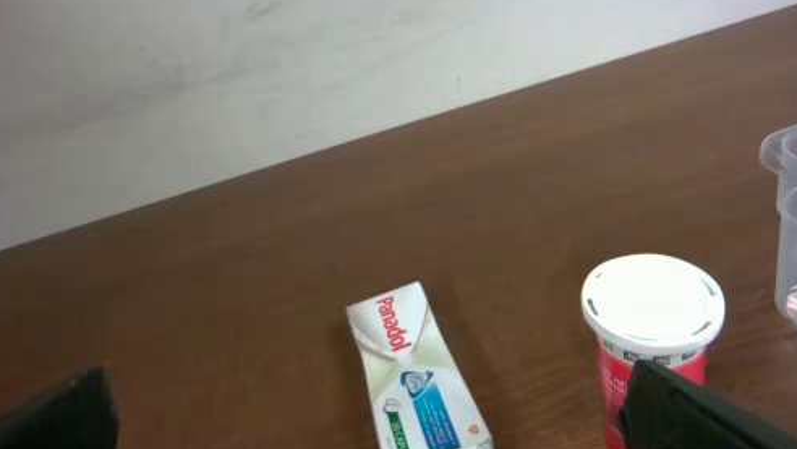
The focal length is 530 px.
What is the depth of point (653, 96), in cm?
51.5
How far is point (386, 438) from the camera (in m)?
0.254
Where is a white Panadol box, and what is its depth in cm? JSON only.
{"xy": [431, 430], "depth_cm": 24.9}
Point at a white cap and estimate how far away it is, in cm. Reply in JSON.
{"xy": [652, 295], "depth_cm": 14.5}
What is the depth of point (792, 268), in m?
0.259
